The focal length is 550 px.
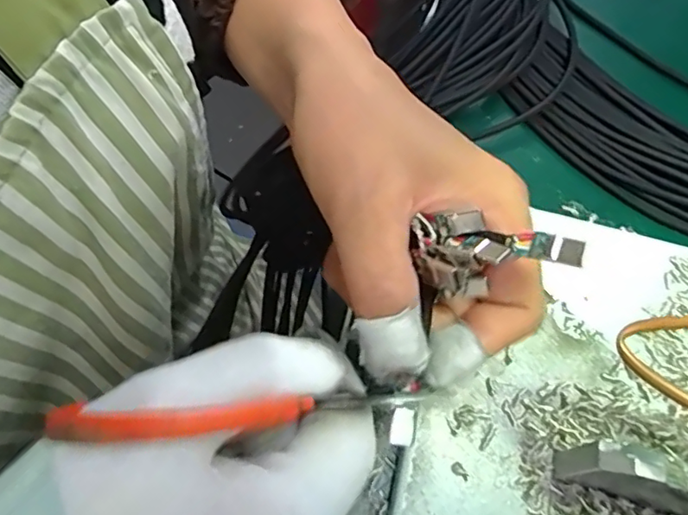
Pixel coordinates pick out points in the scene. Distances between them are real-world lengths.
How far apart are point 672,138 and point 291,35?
0.747 feet

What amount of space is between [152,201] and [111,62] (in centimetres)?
4.6

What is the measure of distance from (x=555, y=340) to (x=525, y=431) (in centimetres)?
4.4

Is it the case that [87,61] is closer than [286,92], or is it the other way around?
[87,61]

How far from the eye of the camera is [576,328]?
25.0 centimetres

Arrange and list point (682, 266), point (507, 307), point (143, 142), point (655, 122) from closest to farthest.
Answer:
point (143, 142) < point (507, 307) < point (682, 266) < point (655, 122)

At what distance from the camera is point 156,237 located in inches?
7.32

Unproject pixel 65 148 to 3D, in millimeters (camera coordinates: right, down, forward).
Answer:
(-76, -30, 144)

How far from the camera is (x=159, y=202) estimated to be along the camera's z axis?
0.177 meters

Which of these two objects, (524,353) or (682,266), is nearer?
(524,353)

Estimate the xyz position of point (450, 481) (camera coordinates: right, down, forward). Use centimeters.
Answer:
(4.0, 8.6, 21.5)

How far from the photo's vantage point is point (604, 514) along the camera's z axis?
0.677 ft

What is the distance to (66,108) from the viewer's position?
13.8 cm

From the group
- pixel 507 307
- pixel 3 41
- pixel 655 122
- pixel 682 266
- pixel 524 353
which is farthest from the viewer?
pixel 655 122

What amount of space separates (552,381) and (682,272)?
0.290 ft

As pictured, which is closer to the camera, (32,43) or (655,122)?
(32,43)

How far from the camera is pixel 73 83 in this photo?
138 mm

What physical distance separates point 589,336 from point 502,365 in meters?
0.043

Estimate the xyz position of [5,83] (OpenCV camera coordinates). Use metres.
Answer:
(-0.085, -0.044, 0.131)

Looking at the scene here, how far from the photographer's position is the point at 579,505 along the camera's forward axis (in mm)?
209

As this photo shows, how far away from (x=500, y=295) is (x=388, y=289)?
44 mm

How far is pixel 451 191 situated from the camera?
17.7 cm

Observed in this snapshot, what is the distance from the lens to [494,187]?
0.181 m
